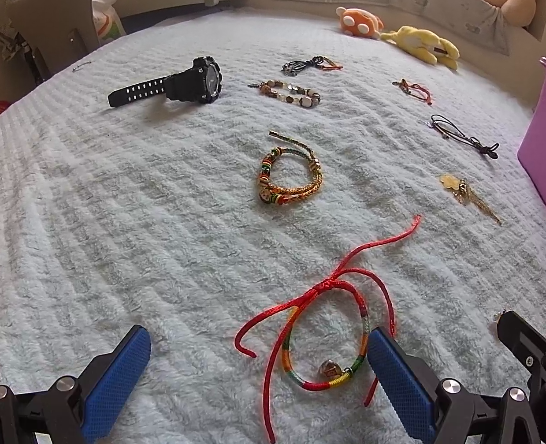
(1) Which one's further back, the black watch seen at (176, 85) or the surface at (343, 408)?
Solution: black watch seen at (176, 85)
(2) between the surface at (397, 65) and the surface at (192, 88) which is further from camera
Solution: surface at (397, 65)
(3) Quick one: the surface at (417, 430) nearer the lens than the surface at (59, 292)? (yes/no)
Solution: yes
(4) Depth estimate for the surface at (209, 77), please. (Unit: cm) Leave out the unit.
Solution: 25.3
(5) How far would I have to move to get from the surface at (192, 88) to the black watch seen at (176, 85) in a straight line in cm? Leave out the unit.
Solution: 1.8
